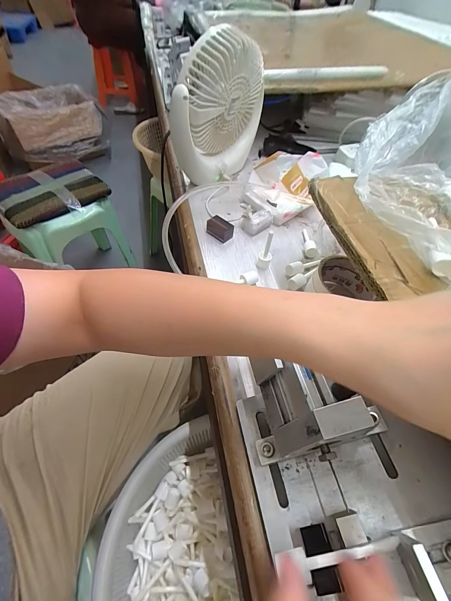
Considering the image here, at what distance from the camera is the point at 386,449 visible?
9.39 inches

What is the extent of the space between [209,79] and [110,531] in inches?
24.76

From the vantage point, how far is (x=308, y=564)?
0.627 ft

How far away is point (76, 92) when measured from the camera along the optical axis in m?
1.79

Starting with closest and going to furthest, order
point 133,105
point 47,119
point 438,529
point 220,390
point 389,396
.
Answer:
point 389,396, point 438,529, point 220,390, point 47,119, point 133,105

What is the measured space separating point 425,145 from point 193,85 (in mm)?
341

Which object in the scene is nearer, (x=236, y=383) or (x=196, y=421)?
(x=236, y=383)

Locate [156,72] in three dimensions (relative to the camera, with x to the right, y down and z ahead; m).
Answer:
(-0.222, -0.733, 0.923)

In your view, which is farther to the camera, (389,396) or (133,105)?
(133,105)

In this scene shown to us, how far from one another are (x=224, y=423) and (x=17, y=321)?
201 mm

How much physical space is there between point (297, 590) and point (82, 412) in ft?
1.00

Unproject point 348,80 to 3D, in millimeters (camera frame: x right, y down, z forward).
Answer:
(256, -456, 596)

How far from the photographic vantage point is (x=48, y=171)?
3.280 feet

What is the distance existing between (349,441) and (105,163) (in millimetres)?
2177

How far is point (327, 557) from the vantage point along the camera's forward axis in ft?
0.63

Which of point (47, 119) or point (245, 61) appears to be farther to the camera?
point (47, 119)

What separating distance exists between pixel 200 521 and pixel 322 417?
32.1cm

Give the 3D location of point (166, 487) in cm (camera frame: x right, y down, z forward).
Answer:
(-8.8, 28.0, 42.9)

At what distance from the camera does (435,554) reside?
197 millimetres

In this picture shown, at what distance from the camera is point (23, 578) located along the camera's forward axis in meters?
0.28

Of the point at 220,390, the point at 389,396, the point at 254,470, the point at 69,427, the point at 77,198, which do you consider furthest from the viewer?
the point at 77,198

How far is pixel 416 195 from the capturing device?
0.971ft

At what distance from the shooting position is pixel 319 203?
1.028 feet
